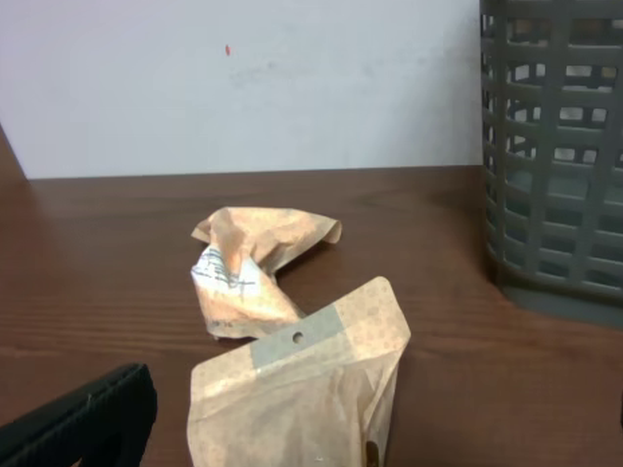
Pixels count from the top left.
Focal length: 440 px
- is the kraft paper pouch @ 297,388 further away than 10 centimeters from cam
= Yes.
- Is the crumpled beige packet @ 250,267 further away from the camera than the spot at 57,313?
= No.
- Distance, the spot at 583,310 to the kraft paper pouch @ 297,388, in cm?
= 23
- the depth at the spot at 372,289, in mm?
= 281
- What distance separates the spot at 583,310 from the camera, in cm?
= 31
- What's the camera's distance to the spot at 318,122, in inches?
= 24
